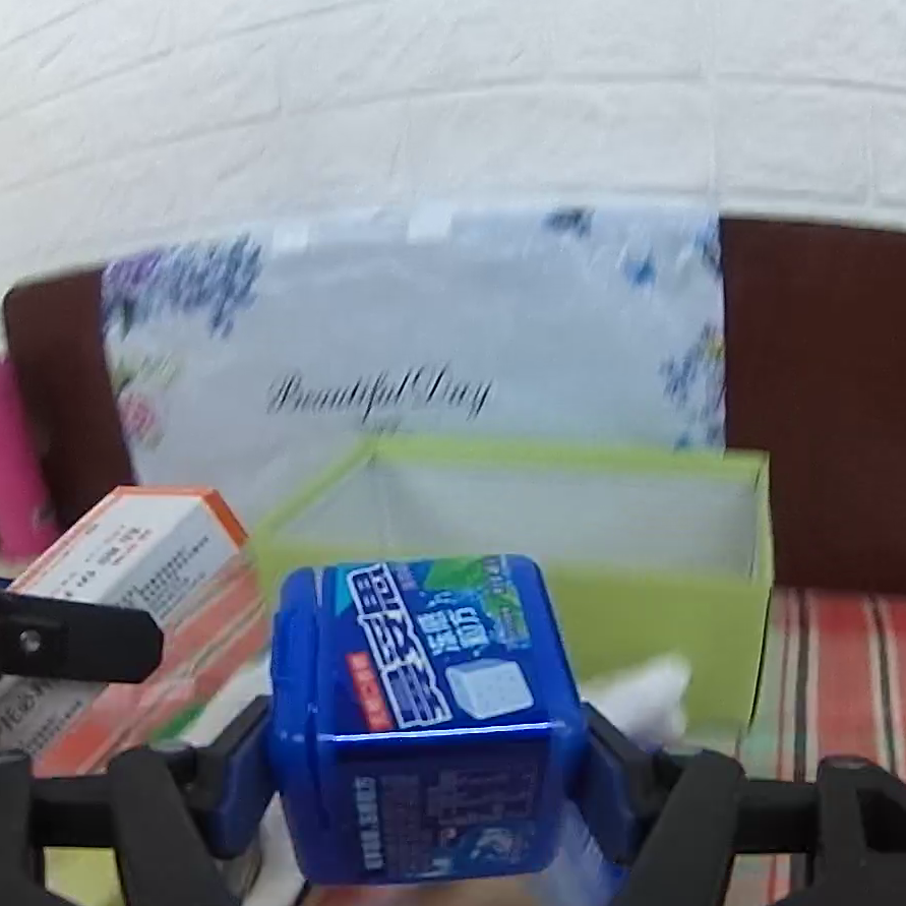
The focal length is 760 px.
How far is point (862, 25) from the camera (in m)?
0.328
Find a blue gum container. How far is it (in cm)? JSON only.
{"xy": [426, 708], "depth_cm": 11.5}
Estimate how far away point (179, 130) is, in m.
0.521
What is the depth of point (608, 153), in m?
0.427
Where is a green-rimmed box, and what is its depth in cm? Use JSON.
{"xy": [652, 547], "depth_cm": 48.5}
